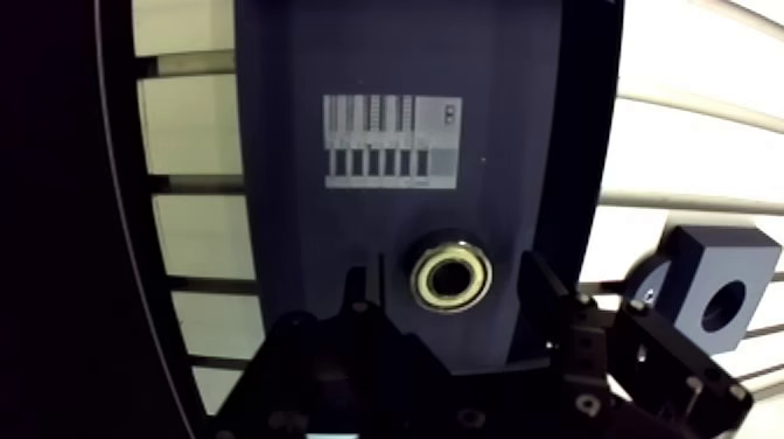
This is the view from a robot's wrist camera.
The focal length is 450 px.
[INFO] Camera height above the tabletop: 16 centimeters.
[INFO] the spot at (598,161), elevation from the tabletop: 2 centimeters.
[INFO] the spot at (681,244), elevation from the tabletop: 0 centimeters.
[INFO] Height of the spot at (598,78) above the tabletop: 2 centimeters.
